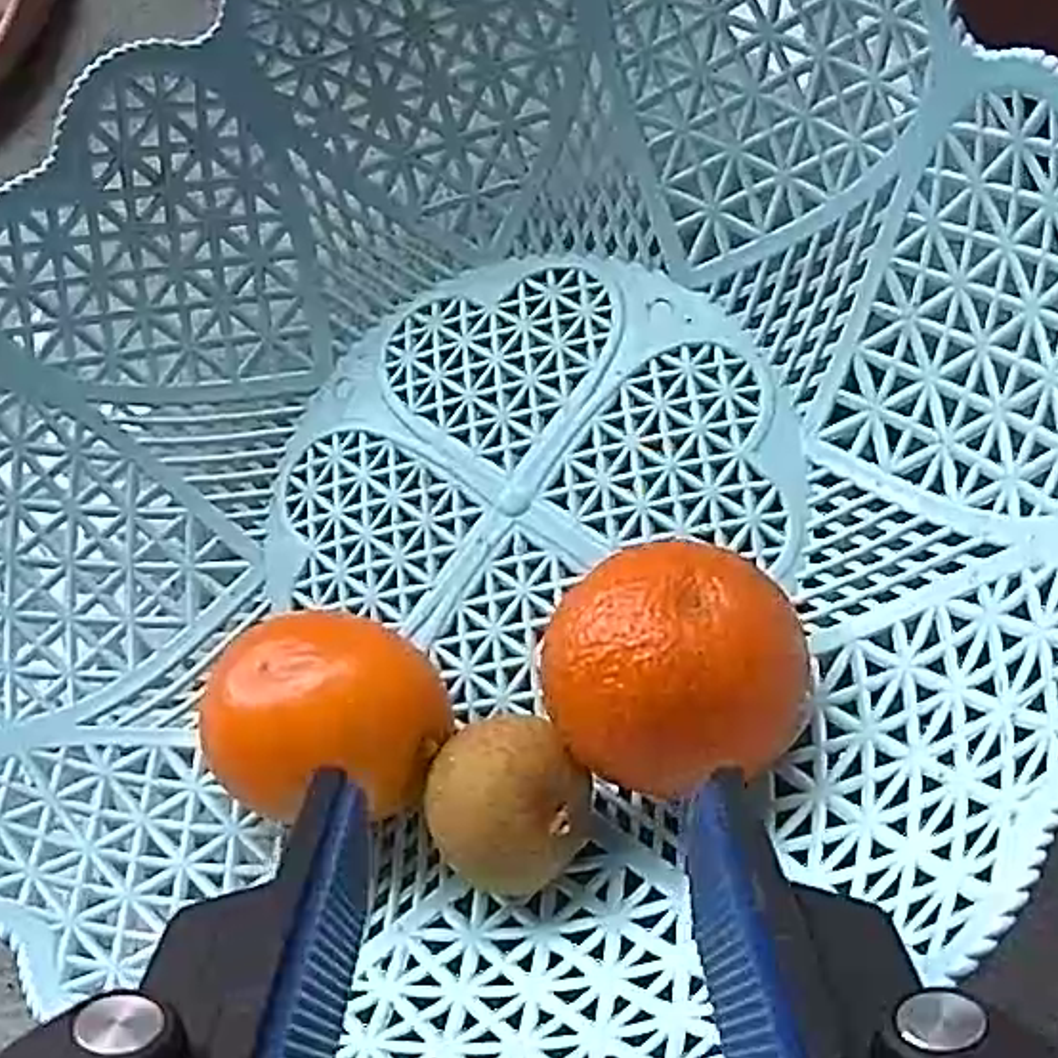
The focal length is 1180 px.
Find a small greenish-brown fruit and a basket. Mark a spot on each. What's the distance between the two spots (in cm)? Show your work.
Small greenish-brown fruit: pixel (508, 803), depth ~ 17.2 cm
Basket: pixel (190, 178), depth ~ 22.9 cm
Difference across the image ~ 13.0 cm
Depth difference = 22.9 - 17.2 = 5.7 cm
Distance = sqrt(difference across the image**2 + depth difference**2) = sqrt(13.0**2 + 5.7**2) = 14.2 cm
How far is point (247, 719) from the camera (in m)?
0.18
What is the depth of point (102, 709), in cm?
20.4
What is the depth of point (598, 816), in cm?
19.1
